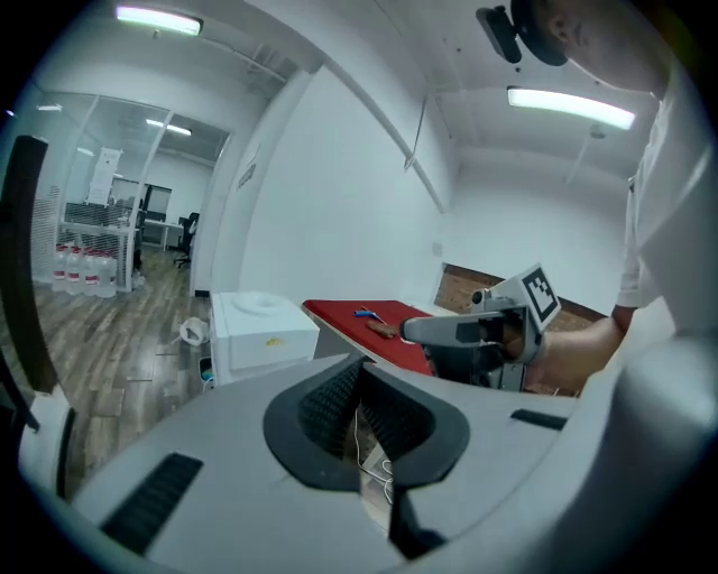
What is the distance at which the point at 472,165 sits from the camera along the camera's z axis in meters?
2.070

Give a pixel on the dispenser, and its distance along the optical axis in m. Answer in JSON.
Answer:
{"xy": [260, 331], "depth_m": 0.381}

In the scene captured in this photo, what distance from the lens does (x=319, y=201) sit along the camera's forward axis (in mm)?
861

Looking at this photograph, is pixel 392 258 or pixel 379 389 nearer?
pixel 379 389

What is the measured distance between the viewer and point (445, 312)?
2.165 meters

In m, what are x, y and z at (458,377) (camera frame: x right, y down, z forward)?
(0.121, 0.114, 0.173)

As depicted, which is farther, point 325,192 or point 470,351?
point 325,192

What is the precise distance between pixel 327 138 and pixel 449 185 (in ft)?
6.527

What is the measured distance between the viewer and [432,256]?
2263 millimetres

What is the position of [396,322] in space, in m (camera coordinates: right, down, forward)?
(0.256, 0.259, 1.102)

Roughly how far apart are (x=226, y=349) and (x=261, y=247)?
0.537m

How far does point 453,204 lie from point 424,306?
64.99 inches

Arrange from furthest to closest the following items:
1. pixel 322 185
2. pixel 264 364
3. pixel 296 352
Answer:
1. pixel 322 185
2. pixel 296 352
3. pixel 264 364

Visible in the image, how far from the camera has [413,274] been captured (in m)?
1.963

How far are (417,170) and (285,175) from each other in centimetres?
132.5

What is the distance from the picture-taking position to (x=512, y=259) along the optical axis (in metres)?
1.844

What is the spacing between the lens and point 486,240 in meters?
2.037

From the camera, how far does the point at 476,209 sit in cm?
209.5
